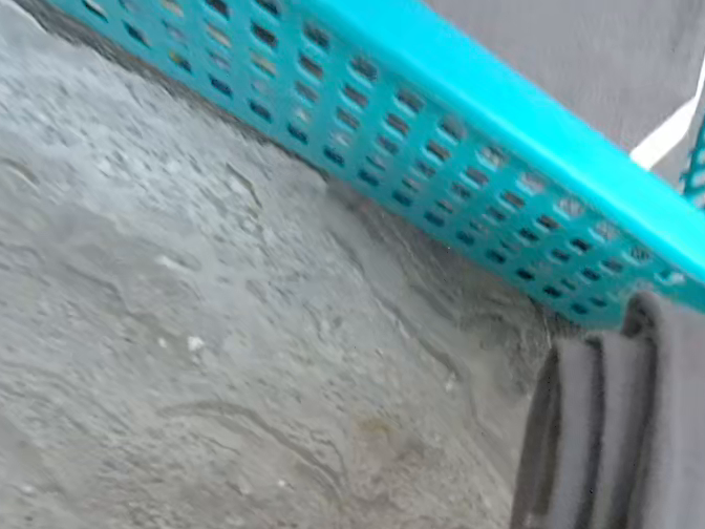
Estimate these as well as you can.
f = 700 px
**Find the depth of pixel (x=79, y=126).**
22.6 centimetres

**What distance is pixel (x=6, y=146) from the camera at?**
22.0 centimetres

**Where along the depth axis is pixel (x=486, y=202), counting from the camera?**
18.7 centimetres

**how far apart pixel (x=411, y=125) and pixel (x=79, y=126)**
9.6 centimetres

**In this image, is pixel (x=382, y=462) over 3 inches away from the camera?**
yes

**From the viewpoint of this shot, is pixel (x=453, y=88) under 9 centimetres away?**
no

